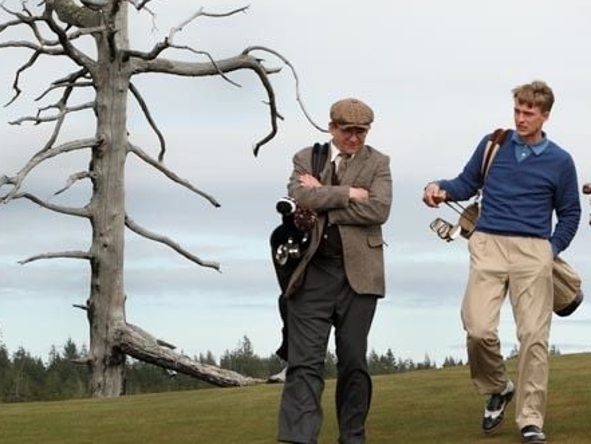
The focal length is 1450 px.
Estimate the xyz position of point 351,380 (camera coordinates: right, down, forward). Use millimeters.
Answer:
(410, 1146, 10533)

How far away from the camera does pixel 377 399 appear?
46.6ft

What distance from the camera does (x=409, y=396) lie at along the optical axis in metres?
14.2

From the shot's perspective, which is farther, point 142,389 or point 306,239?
point 142,389

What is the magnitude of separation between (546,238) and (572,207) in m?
0.31

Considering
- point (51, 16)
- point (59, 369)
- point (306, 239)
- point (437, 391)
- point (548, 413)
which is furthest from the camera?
point (59, 369)

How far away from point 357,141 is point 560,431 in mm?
2934

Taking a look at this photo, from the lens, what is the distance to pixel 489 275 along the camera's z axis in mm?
10599

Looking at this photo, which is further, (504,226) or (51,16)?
(51,16)

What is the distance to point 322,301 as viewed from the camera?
10384mm

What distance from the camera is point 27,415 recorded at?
49.5 ft

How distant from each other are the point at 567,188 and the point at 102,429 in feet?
17.2

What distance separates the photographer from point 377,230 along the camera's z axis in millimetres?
10470

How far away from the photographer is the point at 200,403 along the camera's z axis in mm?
15336

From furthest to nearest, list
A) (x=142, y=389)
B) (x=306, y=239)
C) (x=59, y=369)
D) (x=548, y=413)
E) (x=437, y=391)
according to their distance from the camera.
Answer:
(x=59, y=369) → (x=142, y=389) → (x=437, y=391) → (x=548, y=413) → (x=306, y=239)

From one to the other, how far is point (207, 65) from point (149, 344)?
4.53 meters

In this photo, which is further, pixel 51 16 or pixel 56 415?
pixel 51 16

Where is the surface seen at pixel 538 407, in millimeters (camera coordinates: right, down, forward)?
(1798, 1374, 10677)

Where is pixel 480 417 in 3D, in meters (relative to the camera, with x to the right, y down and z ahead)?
(1.59, 1.69, 12.44)

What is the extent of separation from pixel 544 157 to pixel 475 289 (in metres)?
1.10

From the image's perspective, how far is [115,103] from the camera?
23.1 m

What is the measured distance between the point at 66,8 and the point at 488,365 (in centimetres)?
1395

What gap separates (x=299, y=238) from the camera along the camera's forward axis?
1034cm
